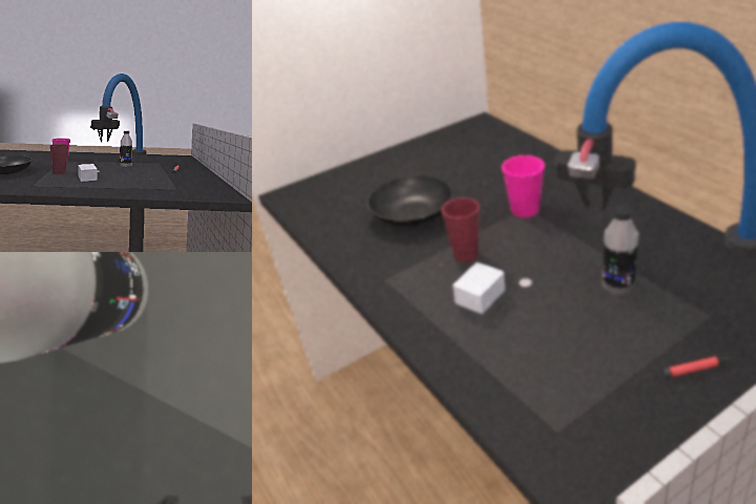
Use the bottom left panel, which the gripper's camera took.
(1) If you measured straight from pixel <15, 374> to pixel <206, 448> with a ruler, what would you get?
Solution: about 14.3 centimeters
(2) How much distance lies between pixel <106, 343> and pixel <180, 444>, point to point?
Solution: about 8.9 centimeters
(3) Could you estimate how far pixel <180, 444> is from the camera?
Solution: about 24.0 centimeters
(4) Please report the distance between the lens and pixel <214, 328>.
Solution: about 21.5 centimeters
